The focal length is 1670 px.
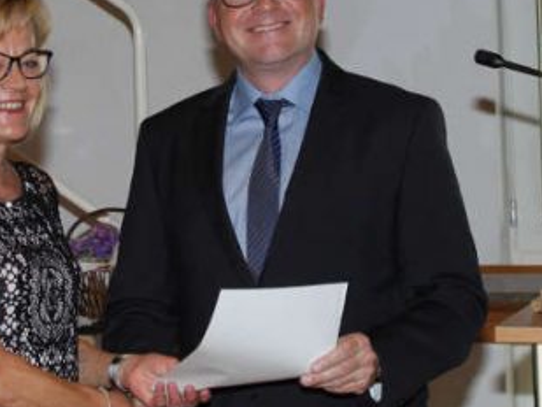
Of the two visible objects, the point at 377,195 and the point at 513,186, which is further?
the point at 513,186

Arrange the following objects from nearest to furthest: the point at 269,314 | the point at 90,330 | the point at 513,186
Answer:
the point at 269,314 < the point at 90,330 < the point at 513,186

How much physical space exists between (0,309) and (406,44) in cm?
209

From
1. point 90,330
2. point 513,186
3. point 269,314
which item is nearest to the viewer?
point 269,314

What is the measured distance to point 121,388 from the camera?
256cm

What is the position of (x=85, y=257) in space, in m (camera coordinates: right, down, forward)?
(-0.44, 0.13, 3.92)

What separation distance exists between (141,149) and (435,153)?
0.48 m

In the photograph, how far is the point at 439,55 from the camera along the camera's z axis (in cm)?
430

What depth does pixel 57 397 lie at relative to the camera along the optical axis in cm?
243

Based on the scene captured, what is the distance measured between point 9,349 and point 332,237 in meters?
0.50

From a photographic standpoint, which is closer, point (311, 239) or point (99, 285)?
point (311, 239)

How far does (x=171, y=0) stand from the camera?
4411 millimetres

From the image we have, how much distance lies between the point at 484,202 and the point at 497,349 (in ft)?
1.29

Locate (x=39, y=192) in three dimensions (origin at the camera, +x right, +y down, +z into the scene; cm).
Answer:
(-36, -2, 263)

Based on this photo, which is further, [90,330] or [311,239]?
[90,330]

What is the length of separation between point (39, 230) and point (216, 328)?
1.54 feet

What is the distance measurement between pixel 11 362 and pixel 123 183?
82.9 inches

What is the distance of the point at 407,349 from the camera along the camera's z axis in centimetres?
235

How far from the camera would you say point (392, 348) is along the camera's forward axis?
2.35 m

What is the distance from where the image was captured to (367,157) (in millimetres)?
2452

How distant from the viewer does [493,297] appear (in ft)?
13.8

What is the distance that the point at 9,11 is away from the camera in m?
2.47

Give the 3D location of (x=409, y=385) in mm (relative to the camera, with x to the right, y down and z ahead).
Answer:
(195, 256, 2366)
